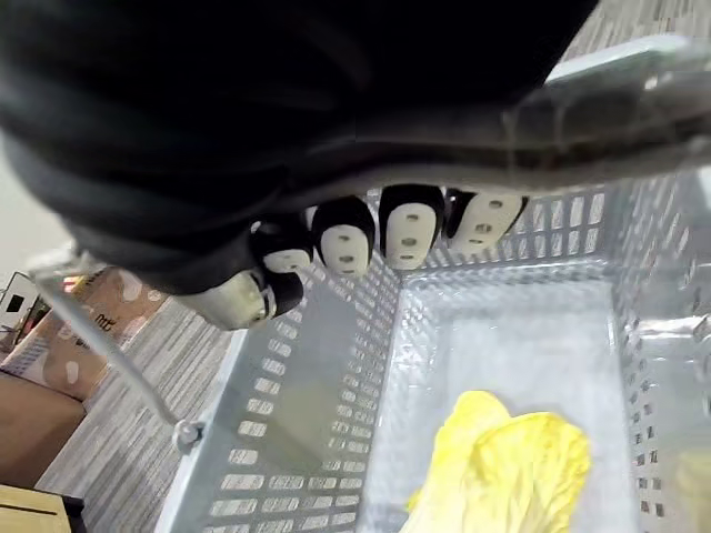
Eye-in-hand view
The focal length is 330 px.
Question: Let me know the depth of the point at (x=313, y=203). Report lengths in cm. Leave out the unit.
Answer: 7.6

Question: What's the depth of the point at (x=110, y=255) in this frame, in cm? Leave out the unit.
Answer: 6.8

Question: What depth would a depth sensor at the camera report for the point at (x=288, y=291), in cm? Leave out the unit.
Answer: 11.1

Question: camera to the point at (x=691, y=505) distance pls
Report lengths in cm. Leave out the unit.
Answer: 11.9

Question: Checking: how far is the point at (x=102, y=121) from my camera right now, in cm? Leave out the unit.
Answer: 4.7

